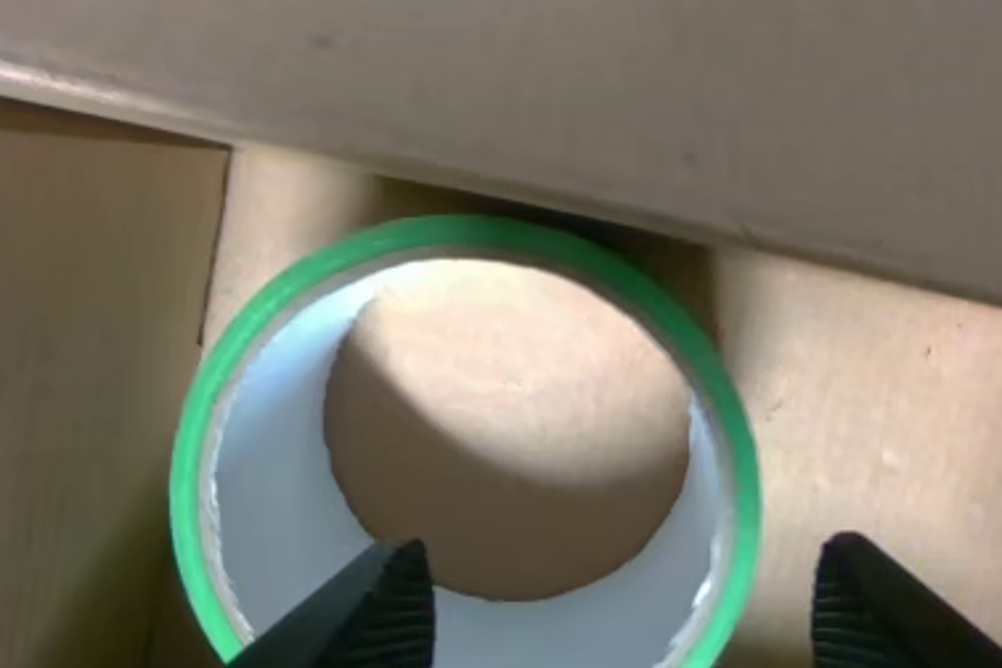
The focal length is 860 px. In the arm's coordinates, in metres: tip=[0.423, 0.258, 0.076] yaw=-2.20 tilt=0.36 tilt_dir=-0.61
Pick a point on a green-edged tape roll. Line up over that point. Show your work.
Green-edged tape roll: pixel (444, 237)
Where the gripper would land: (623, 426)
Error right in the image: about -0.027 m
Error up in the image: about 0.040 m
Image right, in the arm's axes = (cos(yaw), sin(yaw)) = (cos(-2.20), sin(-2.20)) = (-0.589, -0.808)
Image up, in the arm's axes = (-sin(yaw), cos(yaw)) = (0.808, -0.589)
Move = error right * image right + error up * image up = -0.027 * (-0.589, -0.808) + 0.040 * (0.808, -0.589) = (0.048, -0.002) m
Goal = tip + move = (0.423, 0.258) + (0.048, -0.002) = (0.471, 0.256) m
Length of the move = sqrt(0.048^2 + (-0.002)^2) = 0.048 m
Lined up to begin with (within 0.02 m)? 0.048 >= 0.02, so no
